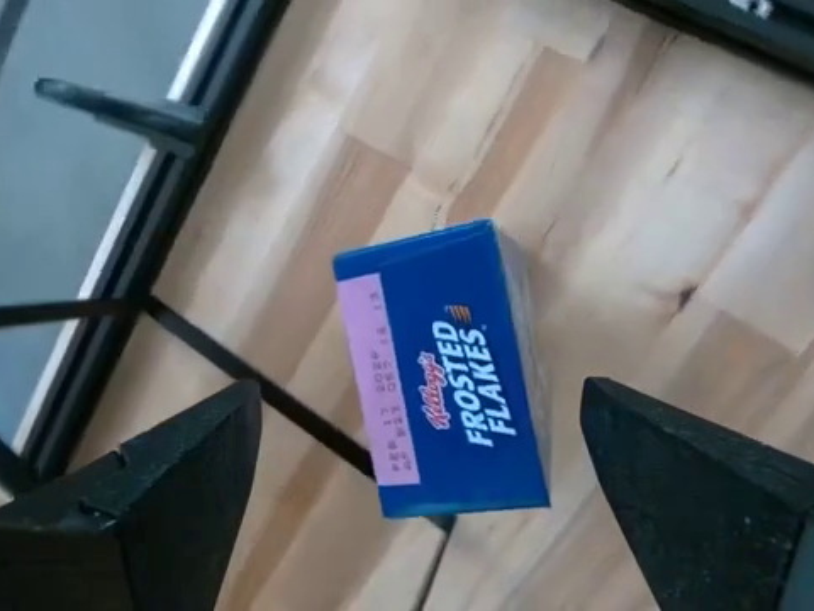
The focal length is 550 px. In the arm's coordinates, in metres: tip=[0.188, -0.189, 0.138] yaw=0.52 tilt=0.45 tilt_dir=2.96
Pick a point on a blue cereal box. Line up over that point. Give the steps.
Blue cereal box: pixel (434, 294)
Spot straight below the gripper: (458, 373)
Offset right in the picture ≈ -0.006 m
Offset up in the picture ≈ 0.020 m
Picture right, in the arm's axes = (cos(yaw), sin(yaw)) = (cos(0.52), sin(0.52)) = (0.868, 0.497)
Picture up, in the arm's axes = (-sin(yaw), cos(yaw)) = (-0.497, 0.868)
Move = offset right * picture right + offset up * picture up = -0.006 * (0.868, 0.497) + 0.020 * (-0.497, 0.868) = (-0.015, 0.014) m
Goal = tip + move = (0.188, -0.189) + (-0.015, 0.014) = (0.173, -0.175) m
Distance to move = sqrt((-0.015)^2 + 0.014^2) = 0.021 m
Lined up to begin with (within 0.02 m)? 0.021 >= 0.02, so no
